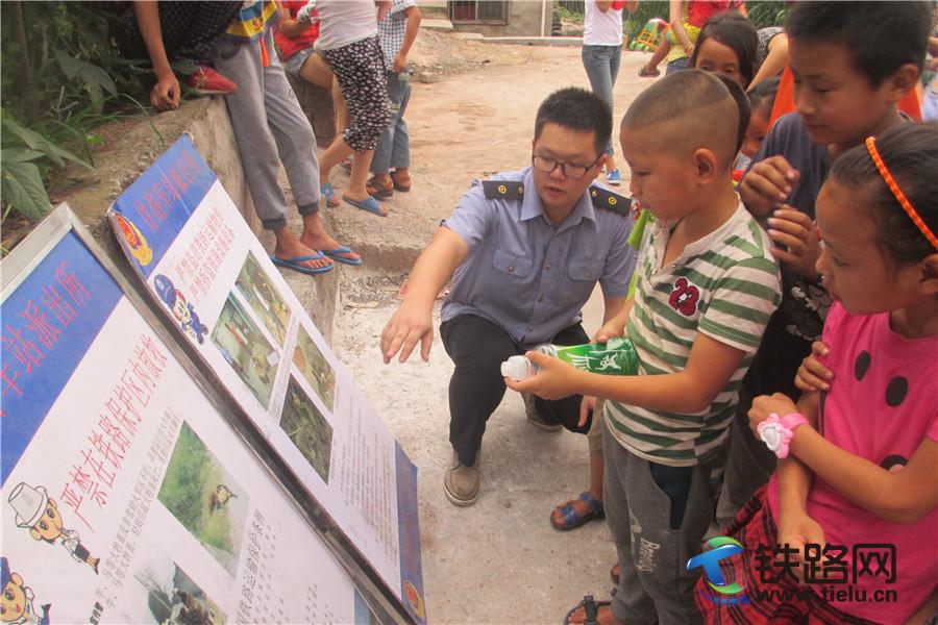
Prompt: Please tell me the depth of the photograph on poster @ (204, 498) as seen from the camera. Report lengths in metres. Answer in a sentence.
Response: In camera coordinates, the photograph on poster @ (204, 498) has a depth of 1.30 metres.

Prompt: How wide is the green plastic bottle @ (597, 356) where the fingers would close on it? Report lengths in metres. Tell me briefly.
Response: In reality, the green plastic bottle @ (597, 356) is 0.06 metres wide.

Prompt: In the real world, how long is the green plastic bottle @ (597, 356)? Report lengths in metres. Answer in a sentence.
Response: The estimate for the length of the green plastic bottle @ (597, 356) is 0.19 metres.

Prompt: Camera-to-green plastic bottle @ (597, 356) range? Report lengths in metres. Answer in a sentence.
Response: From the viewpoint of this photo, the green plastic bottle @ (597, 356) is 1.61 metres away.

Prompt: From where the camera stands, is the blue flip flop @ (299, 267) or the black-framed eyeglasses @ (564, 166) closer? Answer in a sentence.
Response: Out of the blue flip flop @ (299, 267) and the black-framed eyeglasses @ (564, 166), closest to the camera is the black-framed eyeglasses.

